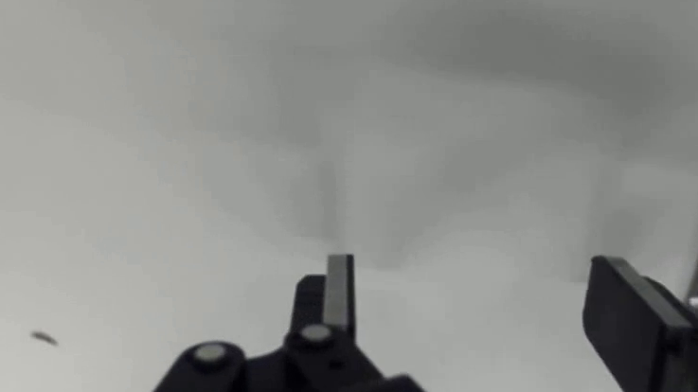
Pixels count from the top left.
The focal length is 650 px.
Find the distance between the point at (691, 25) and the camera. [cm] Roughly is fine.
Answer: The depth is 16 centimeters.
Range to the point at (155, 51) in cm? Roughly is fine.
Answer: Around 17 centimeters.
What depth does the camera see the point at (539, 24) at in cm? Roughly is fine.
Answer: Its depth is about 16 centimeters.
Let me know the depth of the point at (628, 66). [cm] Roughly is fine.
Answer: It's 16 centimeters away.
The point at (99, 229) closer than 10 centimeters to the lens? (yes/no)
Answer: no
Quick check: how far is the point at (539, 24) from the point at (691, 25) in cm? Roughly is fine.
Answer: The distance is about 4 centimeters.
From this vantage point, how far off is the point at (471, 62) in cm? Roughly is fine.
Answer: 16 centimeters.
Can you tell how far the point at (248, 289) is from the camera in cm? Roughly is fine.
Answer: I'd estimate 18 centimeters.
